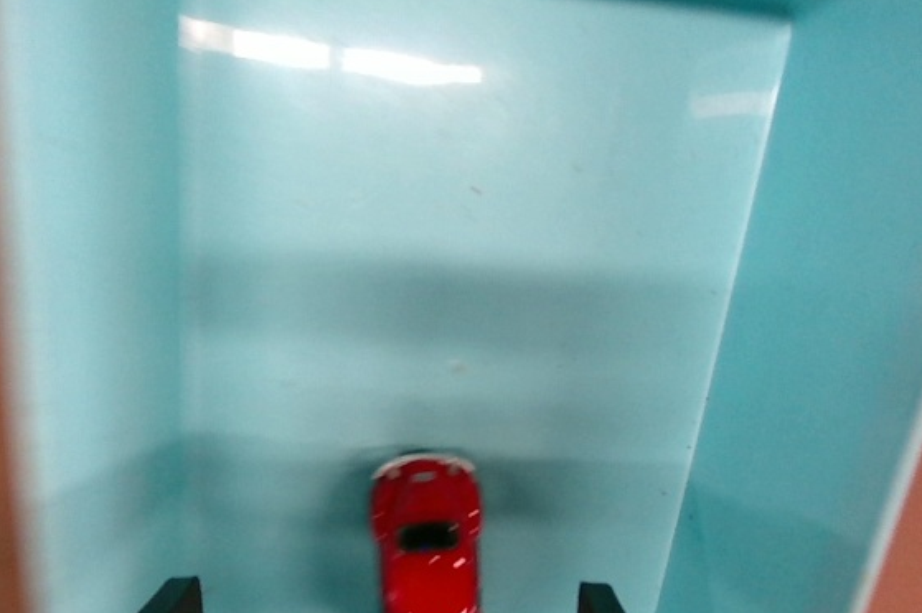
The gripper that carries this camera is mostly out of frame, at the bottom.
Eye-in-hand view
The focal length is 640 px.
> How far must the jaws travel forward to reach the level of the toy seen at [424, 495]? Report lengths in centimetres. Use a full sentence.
The approach depth from the fingertips to the toy seen at [424, 495] is about 8.0 centimetres.
